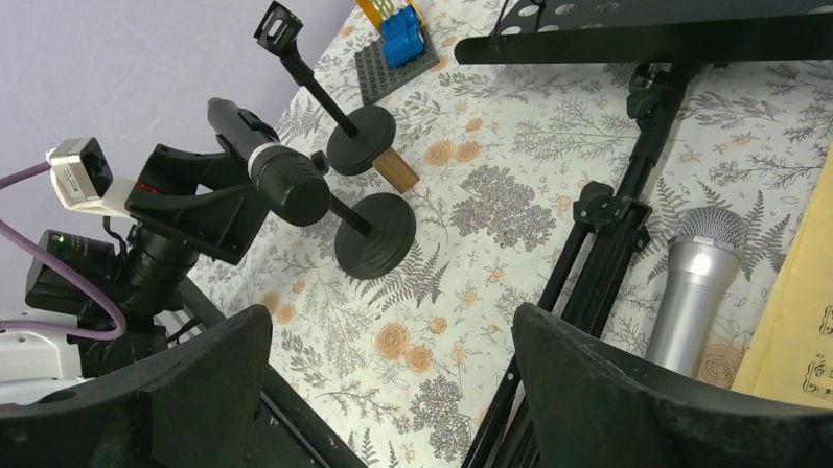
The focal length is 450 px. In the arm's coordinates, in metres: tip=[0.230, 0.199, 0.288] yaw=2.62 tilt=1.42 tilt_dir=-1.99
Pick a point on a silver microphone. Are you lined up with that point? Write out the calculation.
Silver microphone: at (704, 248)
Going straight down, the gripper lands at: (585, 426)
Gap right in the picture ≈ 0.114 m
Gap up in the picture ≈ 0.105 m
Picture right, in the arm's axes = (cos(yaw), sin(yaw)) = (cos(2.62), sin(2.62)) = (-0.867, 0.498)
Picture up, in the arm's axes = (-sin(yaw), cos(yaw)) = (-0.498, -0.867)
Move = gap right * picture right + gap up * picture up = 0.114 * (-0.867, 0.498) + 0.105 * (-0.498, -0.867) = (-0.151, -0.034) m
Goal = tip + move = (0.230, 0.199) + (-0.151, -0.034) = (0.079, 0.165) m
Length of the move = sqrt((-0.151)^2 + (-0.034)^2) = 0.155 m
Lined up (within 0.02 m)? 0.155 >= 0.02, so no
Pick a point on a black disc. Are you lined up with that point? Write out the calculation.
Black disc: at (369, 255)
Going straight down, the gripper lands at: (585, 426)
Gap right in the picture ≈ -0.200 m
Gap up in the picture ≈ 0.206 m
Picture right, in the arm's axes = (cos(yaw), sin(yaw)) = (cos(2.62), sin(2.62)) = (-0.867, 0.498)
Picture up, in the arm's axes = (-sin(yaw), cos(yaw)) = (-0.498, -0.867)
Move = gap right * picture right + gap up * picture up = -0.200 * (-0.867, 0.498) + 0.206 * (-0.498, -0.867) = (0.071, -0.278) m
Goal = tip + move = (0.230, 0.199) + (0.071, -0.278) = (0.301, -0.079) m
Length of the move = sqrt(0.071^2 + (-0.278)^2) = 0.287 m
Lined up (within 0.02 m)? 0.287 >= 0.02, so no
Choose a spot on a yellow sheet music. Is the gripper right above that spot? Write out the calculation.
Yellow sheet music: at (785, 373)
Going straight down, the gripper lands at: (585, 426)
Gap right in the picture ≈ 0.136 m
Gap up in the picture ≈ 0.022 m
Picture right, in the arm's axes = (cos(yaw), sin(yaw)) = (cos(2.62), sin(2.62)) = (-0.867, 0.498)
Picture up, in the arm's axes = (-sin(yaw), cos(yaw)) = (-0.498, -0.867)
Move = gap right * picture right + gap up * picture up = 0.136 * (-0.867, 0.498) + 0.022 * (-0.498, -0.867) = (-0.129, 0.049) m
Goal = tip + move = (0.230, 0.199) + (-0.129, 0.049) = (0.101, 0.248) m
Length of the move = sqrt((-0.129)^2 + 0.049^2) = 0.138 m
Lined up (within 0.02 m)? 0.138 >= 0.02, so no
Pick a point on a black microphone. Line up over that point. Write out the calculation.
Black microphone: at (283, 171)
Going straight down, the gripper lands at: (585, 426)
Gap right in the picture ≈ -0.118 m
Gap up in the picture ≈ 0.145 m
Picture right, in the arm's axes = (cos(yaw), sin(yaw)) = (cos(2.62), sin(2.62)) = (-0.867, 0.498)
Picture up, in the arm's axes = (-sin(yaw), cos(yaw)) = (-0.498, -0.867)
Move = gap right * picture right + gap up * picture up = -0.118 * (-0.867, 0.498) + 0.145 * (-0.498, -0.867) = (0.030, -0.184) m
Goal = tip + move = (0.230, 0.199) + (0.030, -0.184) = (0.260, 0.015) m
Length of the move = sqrt(0.030^2 + (-0.184)^2) = 0.186 m
Lined up to begin with (within 0.02 m)? 0.186 >= 0.02, so no
